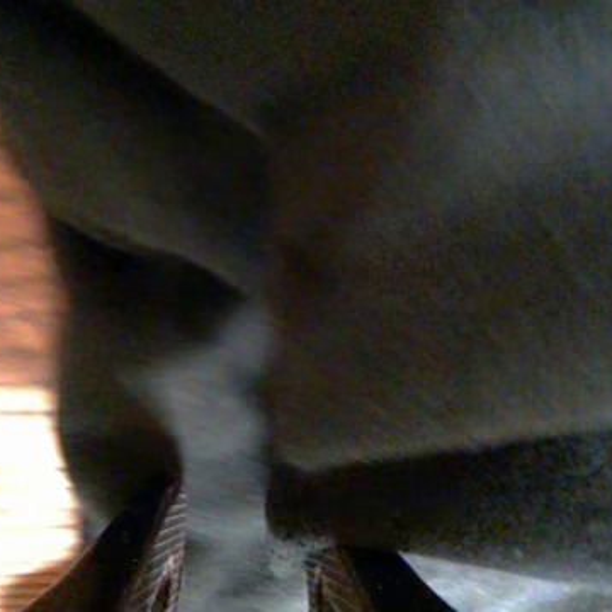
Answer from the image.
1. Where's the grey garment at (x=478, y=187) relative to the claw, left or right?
Easy: right.
